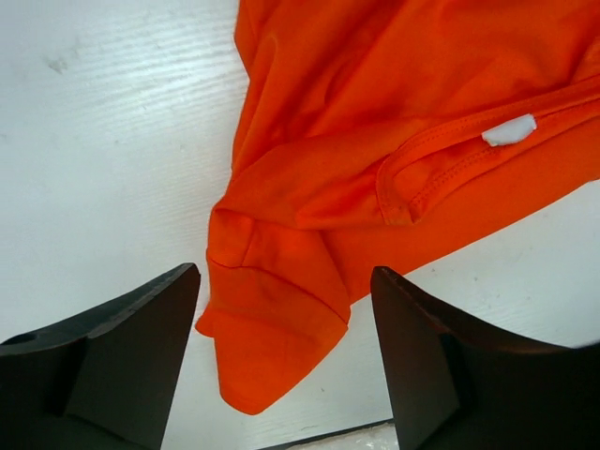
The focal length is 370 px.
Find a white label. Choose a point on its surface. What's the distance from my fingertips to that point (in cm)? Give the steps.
Where the fingertips would meet: pixel (282, 272), depth ≈ 14.9 cm
White label: pixel (509, 129), depth ≈ 21.5 cm
Forward = object depth - fingertip depth = 21.5 - 14.9 = 6.6 cm
Right of the fingertips ≈ 13.2 cm
Down from the fingertips ≈ -7.7 cm
Distance = √(forward² + right² + down²) = √(6.6² + 13.2² + (-7.7)²) = 16.6 cm
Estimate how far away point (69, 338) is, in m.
0.075
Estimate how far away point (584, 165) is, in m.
0.228
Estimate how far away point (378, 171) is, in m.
0.216
